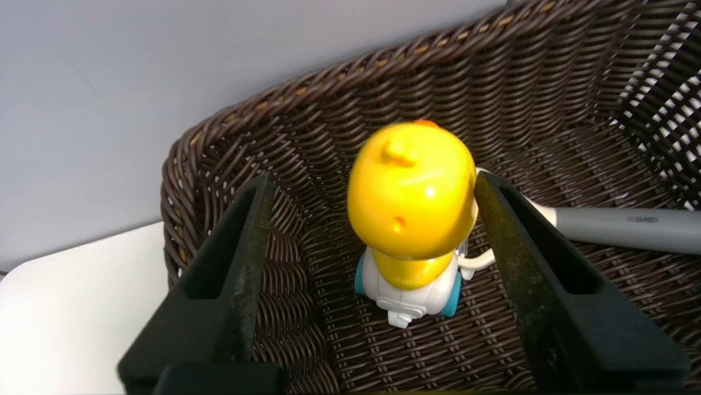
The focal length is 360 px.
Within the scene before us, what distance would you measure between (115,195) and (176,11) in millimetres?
151

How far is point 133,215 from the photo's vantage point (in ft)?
0.893

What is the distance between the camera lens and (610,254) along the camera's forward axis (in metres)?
0.213

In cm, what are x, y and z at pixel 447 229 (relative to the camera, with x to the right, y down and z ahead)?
(3.5, 1.1, 13.2)

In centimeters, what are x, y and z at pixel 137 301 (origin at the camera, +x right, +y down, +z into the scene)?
(-15.5, 7.5, 26.1)

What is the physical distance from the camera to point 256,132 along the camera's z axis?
18.5 centimetres

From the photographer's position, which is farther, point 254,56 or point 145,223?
point 145,223

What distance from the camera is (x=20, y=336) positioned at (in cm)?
26.5

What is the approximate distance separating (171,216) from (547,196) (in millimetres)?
217

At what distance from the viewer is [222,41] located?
0.164 meters

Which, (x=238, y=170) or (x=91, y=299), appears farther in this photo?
(x=91, y=299)

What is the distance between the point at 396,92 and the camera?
0.614 feet

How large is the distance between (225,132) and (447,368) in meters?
0.173

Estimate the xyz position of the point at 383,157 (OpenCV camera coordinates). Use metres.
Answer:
(0.012, -0.014, 0.130)

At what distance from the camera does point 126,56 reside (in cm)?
15.9

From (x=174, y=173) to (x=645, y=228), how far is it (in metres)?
0.245

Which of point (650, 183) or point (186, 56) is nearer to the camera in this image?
point (186, 56)

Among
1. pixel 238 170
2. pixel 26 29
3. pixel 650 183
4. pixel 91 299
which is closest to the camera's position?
pixel 26 29

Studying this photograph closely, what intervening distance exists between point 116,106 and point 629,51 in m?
0.280

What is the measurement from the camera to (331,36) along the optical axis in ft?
0.574

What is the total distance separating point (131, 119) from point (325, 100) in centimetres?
10.5

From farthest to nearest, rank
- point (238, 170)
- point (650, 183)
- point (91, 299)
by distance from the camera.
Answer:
point (91, 299) → point (650, 183) → point (238, 170)

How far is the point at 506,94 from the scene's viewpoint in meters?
0.209
